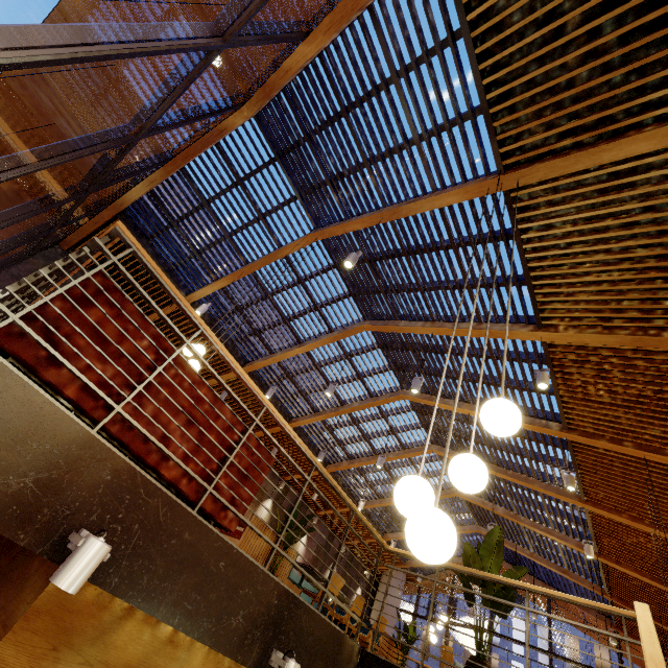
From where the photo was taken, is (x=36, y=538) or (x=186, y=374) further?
(x=186, y=374)

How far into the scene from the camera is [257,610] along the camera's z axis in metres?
2.91

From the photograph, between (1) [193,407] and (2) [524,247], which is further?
(2) [524,247]

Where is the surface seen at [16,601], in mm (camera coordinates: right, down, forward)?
(-2760, 2325, 2900)

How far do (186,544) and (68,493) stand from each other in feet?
3.07

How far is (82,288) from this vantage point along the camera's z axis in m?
2.32

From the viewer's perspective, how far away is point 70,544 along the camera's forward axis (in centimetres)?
196

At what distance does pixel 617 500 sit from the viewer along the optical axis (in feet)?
24.1

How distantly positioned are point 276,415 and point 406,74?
474 cm

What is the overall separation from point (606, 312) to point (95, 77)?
10.2 m

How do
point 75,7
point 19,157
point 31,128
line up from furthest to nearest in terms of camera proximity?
point 31,128
point 75,7
point 19,157

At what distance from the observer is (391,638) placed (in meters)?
3.88

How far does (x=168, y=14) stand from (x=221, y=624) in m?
8.96

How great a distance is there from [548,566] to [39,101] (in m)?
19.5

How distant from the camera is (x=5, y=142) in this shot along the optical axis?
774cm

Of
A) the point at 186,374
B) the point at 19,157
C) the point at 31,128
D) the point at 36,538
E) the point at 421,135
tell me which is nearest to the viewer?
the point at 36,538

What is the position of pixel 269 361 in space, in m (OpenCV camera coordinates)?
(-1.92, 0.83, 10.02)

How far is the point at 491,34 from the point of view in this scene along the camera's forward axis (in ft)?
12.4

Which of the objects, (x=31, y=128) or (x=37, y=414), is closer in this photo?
(x=37, y=414)

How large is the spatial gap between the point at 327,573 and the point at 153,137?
1718cm

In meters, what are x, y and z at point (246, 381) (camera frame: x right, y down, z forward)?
(-0.83, 0.45, 3.18)

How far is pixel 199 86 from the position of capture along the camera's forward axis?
21.5 ft

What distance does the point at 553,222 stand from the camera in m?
4.66
